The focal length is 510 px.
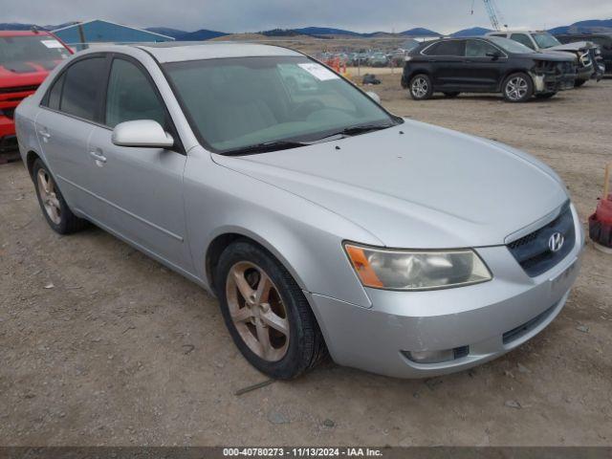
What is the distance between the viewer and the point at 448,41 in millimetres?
13164

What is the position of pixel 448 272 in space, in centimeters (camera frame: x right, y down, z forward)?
(57, 17, 202)

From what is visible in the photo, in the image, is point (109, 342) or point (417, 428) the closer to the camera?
point (417, 428)

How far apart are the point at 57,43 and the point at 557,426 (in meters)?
9.46

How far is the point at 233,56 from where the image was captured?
334 cm

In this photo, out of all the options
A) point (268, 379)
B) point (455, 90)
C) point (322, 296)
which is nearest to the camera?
point (322, 296)

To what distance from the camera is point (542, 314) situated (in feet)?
7.71

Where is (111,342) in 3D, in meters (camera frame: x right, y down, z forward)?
(-1.16, 0.68, 3.03)

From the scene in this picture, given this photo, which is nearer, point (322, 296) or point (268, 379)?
point (322, 296)

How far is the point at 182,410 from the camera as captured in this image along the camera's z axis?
2447 millimetres

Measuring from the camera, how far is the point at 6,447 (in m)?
2.29

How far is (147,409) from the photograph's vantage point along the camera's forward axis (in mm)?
2463

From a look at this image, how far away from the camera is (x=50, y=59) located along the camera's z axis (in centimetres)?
845

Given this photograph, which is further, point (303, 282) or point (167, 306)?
point (167, 306)

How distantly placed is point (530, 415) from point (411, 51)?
1304 cm

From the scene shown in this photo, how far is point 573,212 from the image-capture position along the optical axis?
2742mm

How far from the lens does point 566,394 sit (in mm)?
2420

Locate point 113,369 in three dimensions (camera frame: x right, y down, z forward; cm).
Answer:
(-106, 77, 278)

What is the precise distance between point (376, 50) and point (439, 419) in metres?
55.6

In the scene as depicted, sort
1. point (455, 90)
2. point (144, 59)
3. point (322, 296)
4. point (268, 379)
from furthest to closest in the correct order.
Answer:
point (455, 90) → point (144, 59) → point (268, 379) → point (322, 296)

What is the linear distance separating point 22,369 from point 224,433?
132cm

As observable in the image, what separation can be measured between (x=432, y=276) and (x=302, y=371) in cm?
83

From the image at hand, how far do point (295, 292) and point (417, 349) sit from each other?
584 mm
